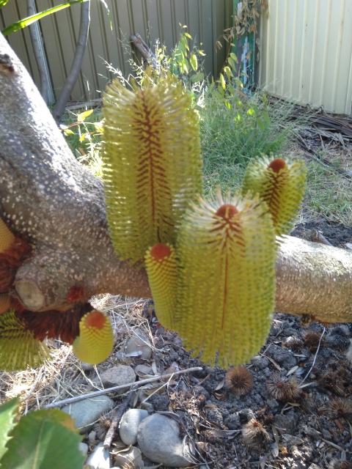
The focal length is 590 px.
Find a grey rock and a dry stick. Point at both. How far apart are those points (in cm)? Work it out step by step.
Grey rock: pixel (162, 441), depth: about 109.6 cm
Dry stick: pixel (121, 387), depth: about 125.2 cm
Offset across the image: about 11.0 cm
Depth offset = 125.2 - 109.6 = 15.6 cm
Straight-line distance = sqrt(offset across the image^2 + depth offset^2) = sqrt(11.0^2 + 15.6^2) = 19.1 cm
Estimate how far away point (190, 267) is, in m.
0.589
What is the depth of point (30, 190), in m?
0.663
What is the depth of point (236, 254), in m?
0.566
